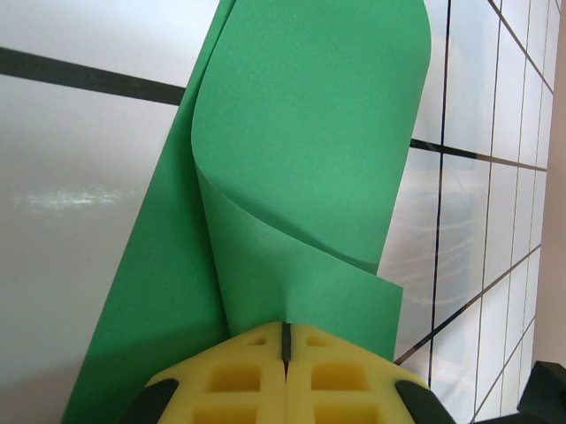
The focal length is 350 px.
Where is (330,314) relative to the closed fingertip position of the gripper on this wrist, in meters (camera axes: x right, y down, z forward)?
(0.014, -0.003, 0.016)

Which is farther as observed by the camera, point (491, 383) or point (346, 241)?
point (491, 383)

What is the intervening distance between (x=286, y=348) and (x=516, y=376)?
45.4 cm

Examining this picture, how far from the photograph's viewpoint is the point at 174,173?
7.3cm

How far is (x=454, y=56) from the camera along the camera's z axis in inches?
7.33

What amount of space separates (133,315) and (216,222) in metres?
0.03

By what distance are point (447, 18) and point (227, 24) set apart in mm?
146

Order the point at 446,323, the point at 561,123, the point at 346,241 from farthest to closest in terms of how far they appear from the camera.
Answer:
the point at 561,123 → the point at 446,323 → the point at 346,241

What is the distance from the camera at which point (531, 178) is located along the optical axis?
38.4cm

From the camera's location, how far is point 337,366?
0.07 metres

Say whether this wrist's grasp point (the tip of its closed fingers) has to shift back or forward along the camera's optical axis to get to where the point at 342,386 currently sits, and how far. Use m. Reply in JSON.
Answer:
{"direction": "back", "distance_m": 0.021}

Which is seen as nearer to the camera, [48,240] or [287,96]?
[48,240]

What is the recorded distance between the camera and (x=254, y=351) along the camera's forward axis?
0.245 ft

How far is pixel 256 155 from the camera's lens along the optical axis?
0.286ft

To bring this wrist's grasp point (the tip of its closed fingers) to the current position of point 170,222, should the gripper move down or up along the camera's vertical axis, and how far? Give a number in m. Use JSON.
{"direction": "up", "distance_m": 0.032}

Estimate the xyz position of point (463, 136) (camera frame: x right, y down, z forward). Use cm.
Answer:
(10.8, -4.6, 20.6)

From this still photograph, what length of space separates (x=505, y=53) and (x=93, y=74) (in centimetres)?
30.3

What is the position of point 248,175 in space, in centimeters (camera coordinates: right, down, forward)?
(-0.8, -0.9, 8.6)

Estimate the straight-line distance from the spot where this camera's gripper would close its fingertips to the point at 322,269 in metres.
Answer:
0.02

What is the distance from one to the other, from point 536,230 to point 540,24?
236 millimetres

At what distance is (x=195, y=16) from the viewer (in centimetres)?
7.4

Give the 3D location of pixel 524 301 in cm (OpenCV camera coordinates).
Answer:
(28.6, 10.3, 40.6)

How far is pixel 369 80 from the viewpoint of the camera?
0.12 metres

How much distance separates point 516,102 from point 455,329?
8.43 inches

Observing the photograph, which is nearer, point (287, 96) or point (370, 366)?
point (370, 366)

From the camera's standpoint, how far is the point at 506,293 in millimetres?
328

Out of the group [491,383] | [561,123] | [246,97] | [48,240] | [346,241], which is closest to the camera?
[48,240]
